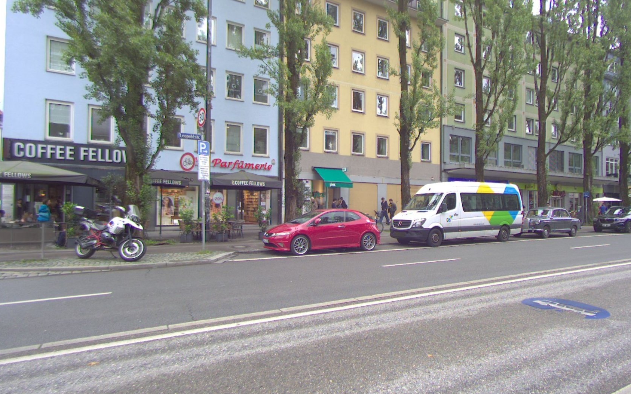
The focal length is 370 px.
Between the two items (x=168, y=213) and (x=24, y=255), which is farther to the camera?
(x=168, y=213)

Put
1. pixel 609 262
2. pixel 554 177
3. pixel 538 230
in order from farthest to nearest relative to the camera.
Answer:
pixel 554 177 > pixel 538 230 > pixel 609 262

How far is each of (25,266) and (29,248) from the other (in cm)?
123

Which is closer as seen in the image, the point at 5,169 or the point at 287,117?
the point at 5,169

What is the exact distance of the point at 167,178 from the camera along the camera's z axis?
15.4 meters

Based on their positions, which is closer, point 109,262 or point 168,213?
point 109,262

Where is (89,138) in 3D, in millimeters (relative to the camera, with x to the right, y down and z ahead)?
(-11271, -2794, 18754)

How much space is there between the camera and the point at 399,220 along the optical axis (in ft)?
47.5

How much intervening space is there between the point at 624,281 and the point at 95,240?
11.8 metres

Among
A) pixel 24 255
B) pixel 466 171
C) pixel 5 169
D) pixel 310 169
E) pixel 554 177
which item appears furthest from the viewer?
pixel 554 177

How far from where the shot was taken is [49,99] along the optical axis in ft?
59.1

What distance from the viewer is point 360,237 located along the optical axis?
12681mm

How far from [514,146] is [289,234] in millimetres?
32357

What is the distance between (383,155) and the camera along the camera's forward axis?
27451mm

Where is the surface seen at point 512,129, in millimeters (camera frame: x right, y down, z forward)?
(19091, -6249, 35049)

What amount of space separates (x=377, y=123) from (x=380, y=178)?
153 inches

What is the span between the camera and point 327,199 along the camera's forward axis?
1069 inches

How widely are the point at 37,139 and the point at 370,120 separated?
1960 cm

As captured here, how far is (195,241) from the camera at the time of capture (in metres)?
13.8

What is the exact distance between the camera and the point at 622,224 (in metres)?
22.0

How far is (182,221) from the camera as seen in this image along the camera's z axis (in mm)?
14469

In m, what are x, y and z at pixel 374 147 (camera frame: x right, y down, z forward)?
(4.38, -3.53, 27.11)

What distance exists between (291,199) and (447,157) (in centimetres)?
1832
